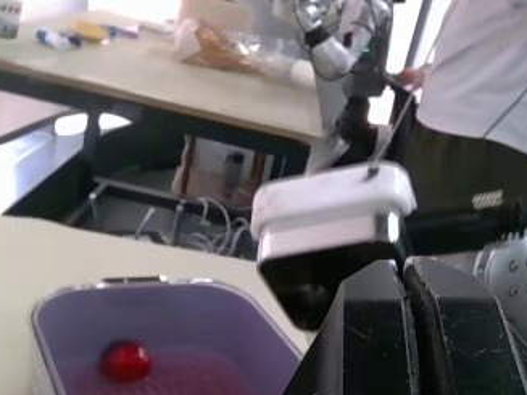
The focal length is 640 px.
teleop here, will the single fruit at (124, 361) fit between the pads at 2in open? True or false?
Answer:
true
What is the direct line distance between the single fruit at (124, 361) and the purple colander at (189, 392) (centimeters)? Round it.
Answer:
approx 5cm
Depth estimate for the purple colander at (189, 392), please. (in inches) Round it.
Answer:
The depth is 16in.
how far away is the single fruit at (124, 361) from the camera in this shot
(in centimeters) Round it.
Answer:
It's about 41cm away.
